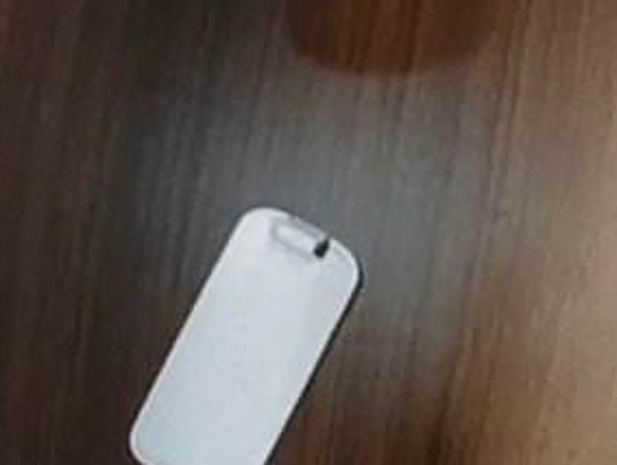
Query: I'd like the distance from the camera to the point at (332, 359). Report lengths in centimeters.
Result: The camera is 14.8 cm from the point at (332, 359).
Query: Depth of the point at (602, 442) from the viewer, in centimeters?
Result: Somewhere near 13.6 cm.
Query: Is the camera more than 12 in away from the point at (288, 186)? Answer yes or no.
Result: No
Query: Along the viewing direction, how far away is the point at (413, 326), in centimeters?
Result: Roughly 14.6 cm from the viewpoint.
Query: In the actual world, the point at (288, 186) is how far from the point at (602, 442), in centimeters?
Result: ~8.4 cm
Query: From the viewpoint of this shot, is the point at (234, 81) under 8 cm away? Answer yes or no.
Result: No
